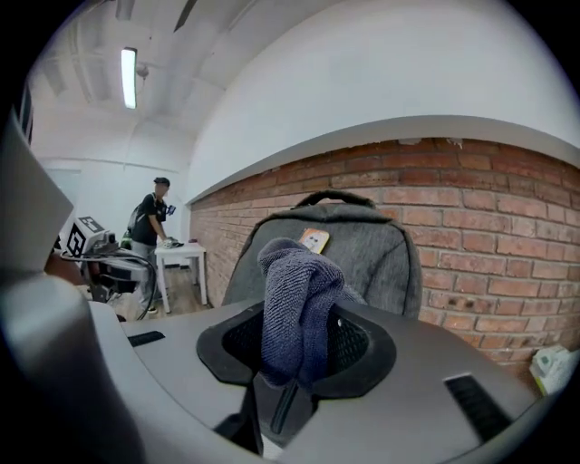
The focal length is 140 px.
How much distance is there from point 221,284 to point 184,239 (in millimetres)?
2266

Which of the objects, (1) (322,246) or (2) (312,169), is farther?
(2) (312,169)

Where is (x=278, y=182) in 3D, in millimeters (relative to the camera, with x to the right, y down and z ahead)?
(-87, -250, 682)

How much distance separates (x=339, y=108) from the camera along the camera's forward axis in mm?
306

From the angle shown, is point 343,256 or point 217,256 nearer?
point 343,256

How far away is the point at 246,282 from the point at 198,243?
2.19 meters

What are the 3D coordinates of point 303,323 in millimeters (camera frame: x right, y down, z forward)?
(5, 56, 73)

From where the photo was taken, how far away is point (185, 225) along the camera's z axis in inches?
100.99

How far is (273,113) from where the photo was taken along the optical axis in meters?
0.49

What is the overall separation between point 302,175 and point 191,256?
1.64 metres

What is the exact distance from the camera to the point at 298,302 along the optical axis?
7.0cm

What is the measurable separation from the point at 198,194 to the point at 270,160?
4.356 feet

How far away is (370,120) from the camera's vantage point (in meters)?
0.26

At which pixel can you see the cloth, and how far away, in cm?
(294, 298), 7.0 cm

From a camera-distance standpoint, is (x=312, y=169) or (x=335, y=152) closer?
(x=335, y=152)

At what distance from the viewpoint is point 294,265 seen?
0.08 m

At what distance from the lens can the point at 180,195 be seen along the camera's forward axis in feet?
8.07

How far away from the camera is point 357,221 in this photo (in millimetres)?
149
